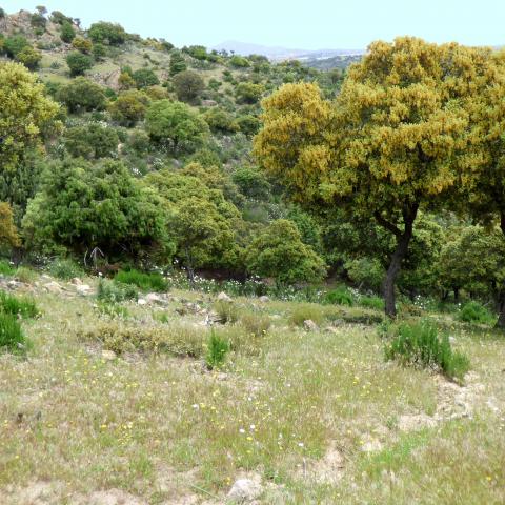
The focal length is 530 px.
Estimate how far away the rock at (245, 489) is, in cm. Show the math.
Edge pixels: (229, 490), (263, 490)
Actual span ~ 30.9 cm
Apparent span = 263 - 229 = 34 px
Distance = focal length * actual span / apparent span = 530 * 30.9 / 34 = 481.7 cm
